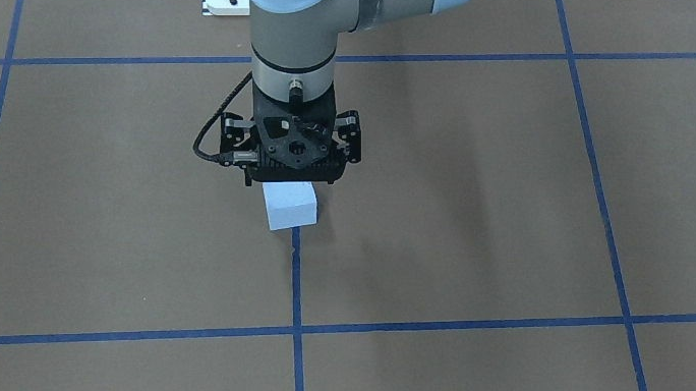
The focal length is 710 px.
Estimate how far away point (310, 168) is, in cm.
61.9
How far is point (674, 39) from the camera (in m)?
1.06
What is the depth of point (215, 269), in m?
0.86
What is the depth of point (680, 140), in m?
0.97
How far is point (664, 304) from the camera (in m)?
0.87
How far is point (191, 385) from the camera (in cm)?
80.4
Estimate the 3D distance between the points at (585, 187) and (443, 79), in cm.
24.8
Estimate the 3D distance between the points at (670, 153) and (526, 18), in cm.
28.7
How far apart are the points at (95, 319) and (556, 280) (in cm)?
55.8
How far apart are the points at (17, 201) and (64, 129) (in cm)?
11.4
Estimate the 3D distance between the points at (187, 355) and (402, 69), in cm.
49.5
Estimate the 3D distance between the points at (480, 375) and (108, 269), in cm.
46.1
